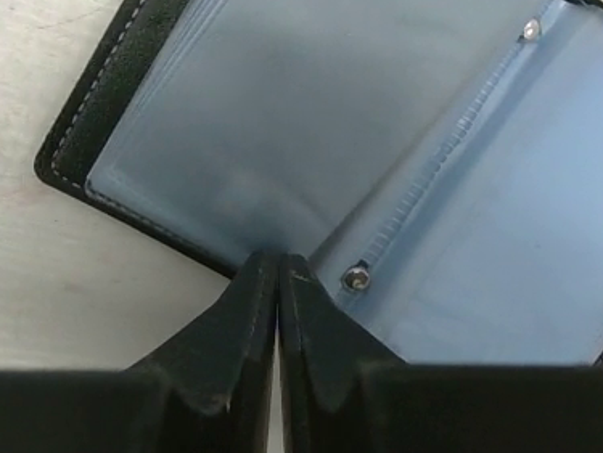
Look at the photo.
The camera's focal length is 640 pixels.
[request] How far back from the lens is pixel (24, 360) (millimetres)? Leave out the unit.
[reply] 156
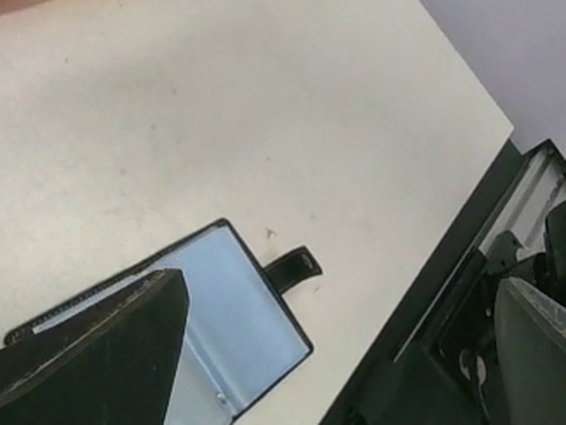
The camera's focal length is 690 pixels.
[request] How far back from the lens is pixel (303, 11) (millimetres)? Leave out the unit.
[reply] 610
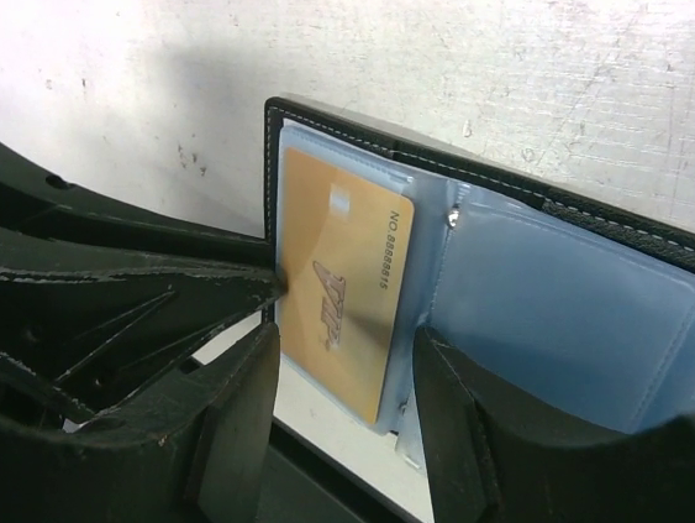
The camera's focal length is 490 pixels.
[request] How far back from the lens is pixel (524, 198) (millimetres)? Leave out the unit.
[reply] 118
